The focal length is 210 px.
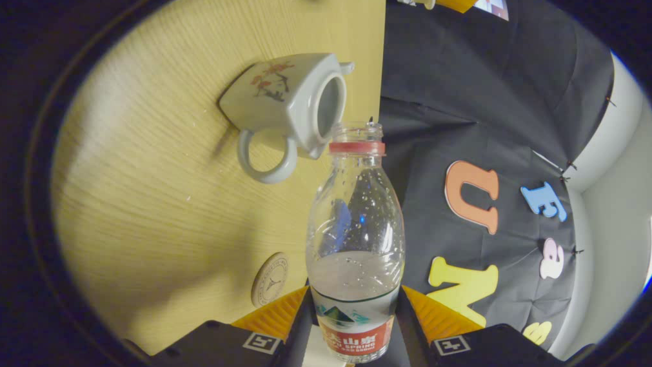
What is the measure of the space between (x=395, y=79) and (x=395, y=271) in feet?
3.555

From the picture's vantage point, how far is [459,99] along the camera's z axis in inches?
32.92

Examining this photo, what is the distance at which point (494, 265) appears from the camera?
1.707 feet

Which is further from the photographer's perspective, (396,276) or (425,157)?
(425,157)

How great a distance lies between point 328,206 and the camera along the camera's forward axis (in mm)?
105

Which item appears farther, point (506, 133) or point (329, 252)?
point (506, 133)

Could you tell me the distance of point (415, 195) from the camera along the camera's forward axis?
0.680 metres

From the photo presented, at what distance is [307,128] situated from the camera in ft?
0.359

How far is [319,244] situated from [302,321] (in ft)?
0.175

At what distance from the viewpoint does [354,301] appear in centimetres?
9.3

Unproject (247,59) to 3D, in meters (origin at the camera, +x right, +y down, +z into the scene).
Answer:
(-0.063, -0.105, 0.120)

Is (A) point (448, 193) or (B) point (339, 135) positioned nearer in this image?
(B) point (339, 135)

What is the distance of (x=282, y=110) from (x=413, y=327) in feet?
0.462

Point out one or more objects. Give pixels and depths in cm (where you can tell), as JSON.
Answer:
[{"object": "teapot", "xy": [293, 103], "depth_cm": 9.3}, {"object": "round coaster", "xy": [269, 279]}, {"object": "bottle", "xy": [356, 219], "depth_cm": 9.9}]

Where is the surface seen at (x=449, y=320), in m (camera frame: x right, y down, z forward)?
(0.060, 0.080, 0.070)

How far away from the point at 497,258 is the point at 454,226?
25.5 centimetres

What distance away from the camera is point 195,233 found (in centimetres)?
13.0

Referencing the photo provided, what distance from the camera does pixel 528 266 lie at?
49.3cm
